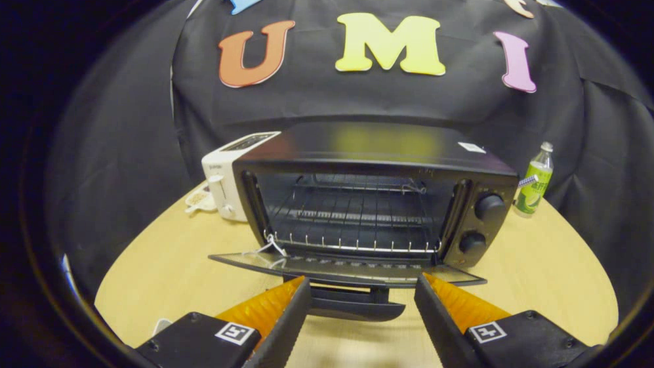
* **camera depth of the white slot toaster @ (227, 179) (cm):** 37.1
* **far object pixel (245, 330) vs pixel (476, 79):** pixel (476, 79)
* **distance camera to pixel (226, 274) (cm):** 29.2
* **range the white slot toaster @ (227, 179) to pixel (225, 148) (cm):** 10.4
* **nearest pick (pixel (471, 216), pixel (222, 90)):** pixel (471, 216)
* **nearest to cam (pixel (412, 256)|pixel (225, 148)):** pixel (412, 256)
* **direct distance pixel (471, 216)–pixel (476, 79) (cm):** 59.5
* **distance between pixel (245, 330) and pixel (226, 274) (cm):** 27.8
